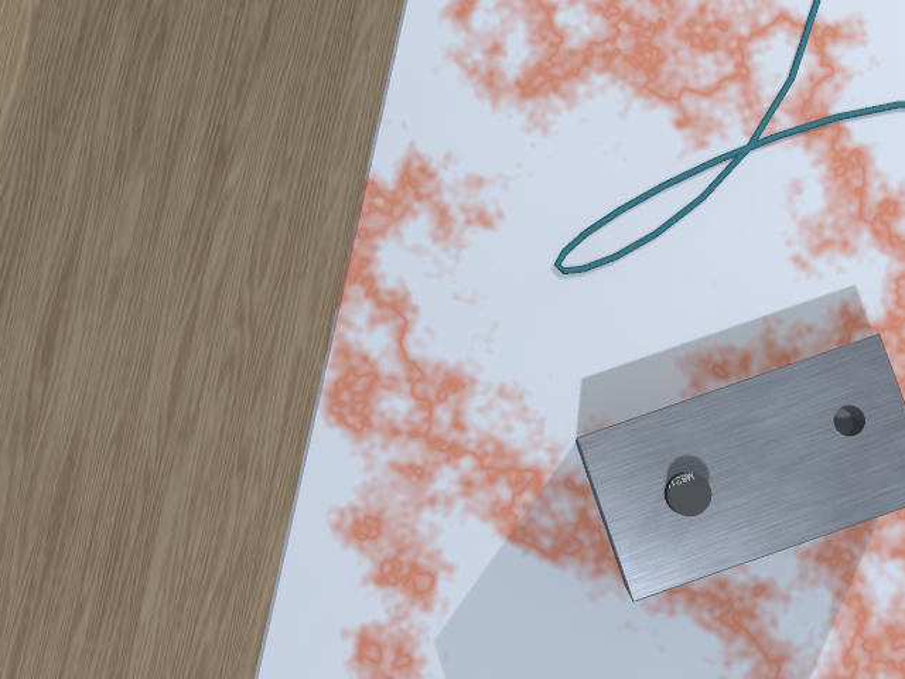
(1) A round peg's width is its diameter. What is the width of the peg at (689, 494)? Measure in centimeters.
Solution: 1.6
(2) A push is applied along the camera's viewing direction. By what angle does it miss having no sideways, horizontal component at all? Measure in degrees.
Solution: 7
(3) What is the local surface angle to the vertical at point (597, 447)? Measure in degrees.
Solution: 90
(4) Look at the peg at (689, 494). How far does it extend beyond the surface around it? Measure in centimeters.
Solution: 1.8
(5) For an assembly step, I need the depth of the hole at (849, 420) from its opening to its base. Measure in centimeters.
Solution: 2.3
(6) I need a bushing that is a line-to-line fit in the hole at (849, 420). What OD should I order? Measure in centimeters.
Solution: 1.2
